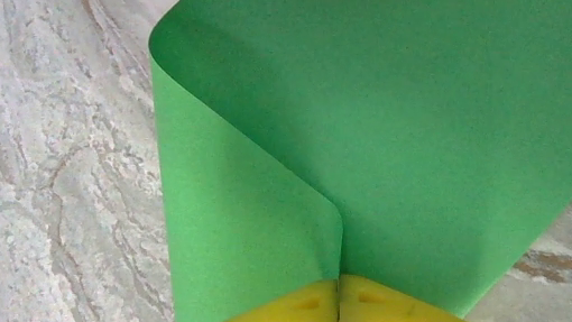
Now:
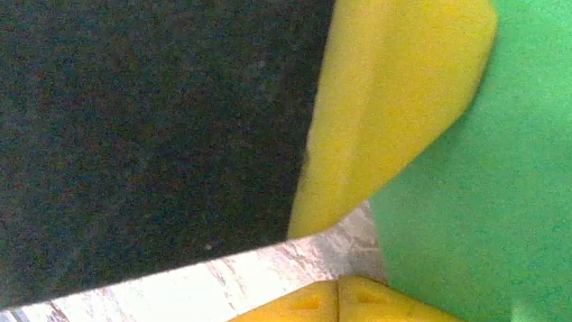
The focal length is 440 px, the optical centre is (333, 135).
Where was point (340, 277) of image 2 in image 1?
moved
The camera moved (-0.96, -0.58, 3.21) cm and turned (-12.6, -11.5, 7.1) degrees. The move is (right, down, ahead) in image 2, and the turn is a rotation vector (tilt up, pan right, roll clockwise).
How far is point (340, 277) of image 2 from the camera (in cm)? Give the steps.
Same point in image 1: it moved, so can't triangulate
Depth by eye ≈ 9.4 cm
